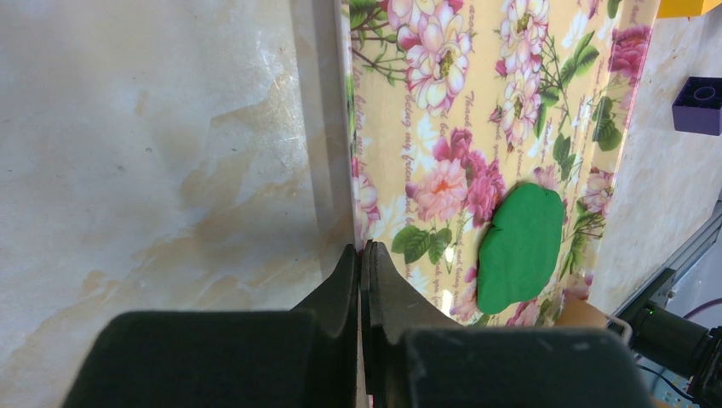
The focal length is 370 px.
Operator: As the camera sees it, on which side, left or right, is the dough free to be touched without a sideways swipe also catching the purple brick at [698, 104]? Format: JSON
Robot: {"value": "left"}
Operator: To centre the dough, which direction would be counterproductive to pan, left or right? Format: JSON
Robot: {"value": "left"}
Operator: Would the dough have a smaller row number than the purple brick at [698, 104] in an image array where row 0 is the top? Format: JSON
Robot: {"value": "no"}
